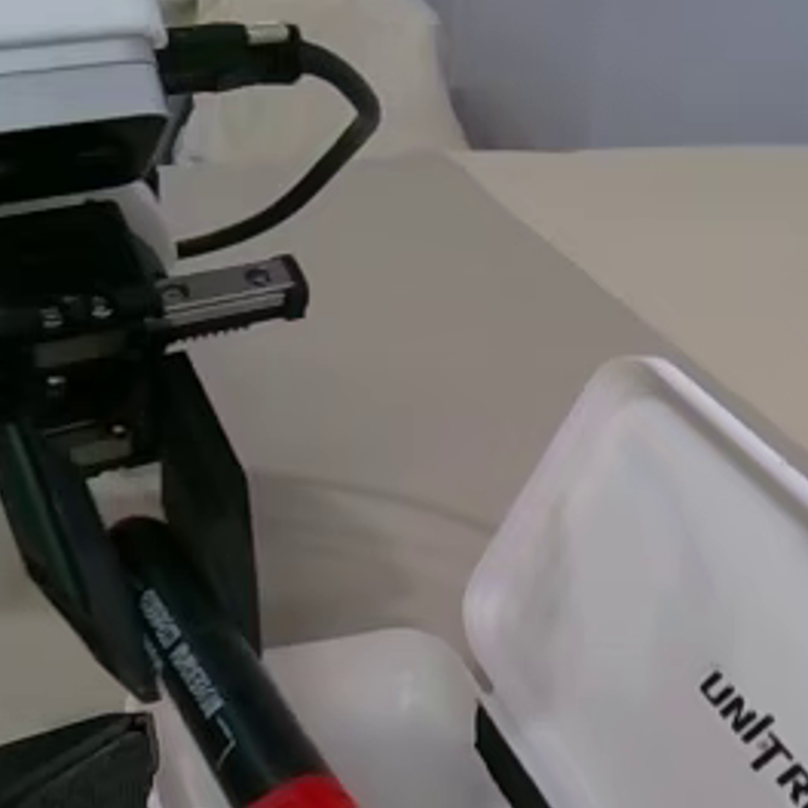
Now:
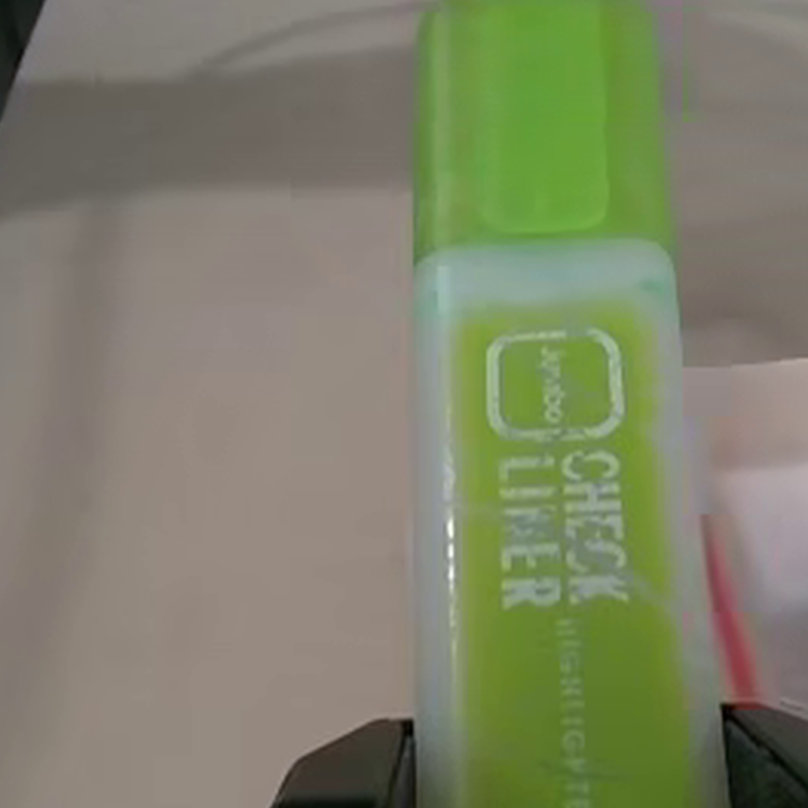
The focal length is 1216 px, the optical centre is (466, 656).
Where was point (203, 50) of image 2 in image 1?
out of view
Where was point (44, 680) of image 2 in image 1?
out of view
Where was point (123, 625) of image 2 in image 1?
out of view
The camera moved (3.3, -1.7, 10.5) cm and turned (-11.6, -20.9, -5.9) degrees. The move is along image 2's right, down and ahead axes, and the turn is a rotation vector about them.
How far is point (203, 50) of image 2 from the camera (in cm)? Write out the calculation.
Match in image 1: out of view, so can't triangulate
Estimated depth ≈ 32.1 cm
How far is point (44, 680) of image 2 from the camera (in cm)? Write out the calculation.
Match in image 1: out of view, so can't triangulate
Estimated depth ≈ 19.1 cm
